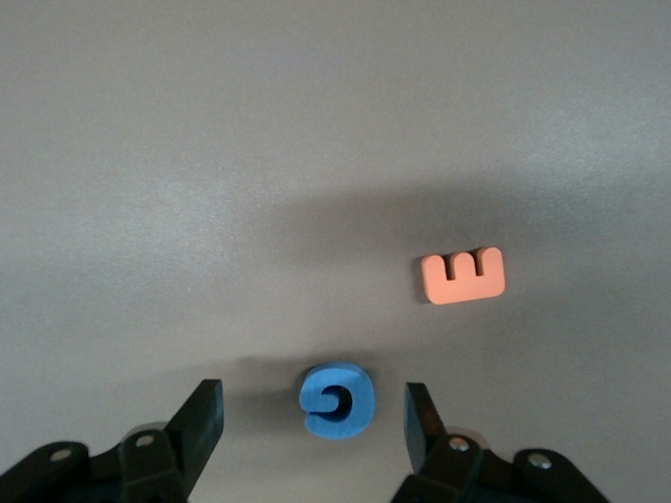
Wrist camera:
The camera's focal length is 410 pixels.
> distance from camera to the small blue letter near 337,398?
172 millimetres
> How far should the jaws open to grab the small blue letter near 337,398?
32 millimetres
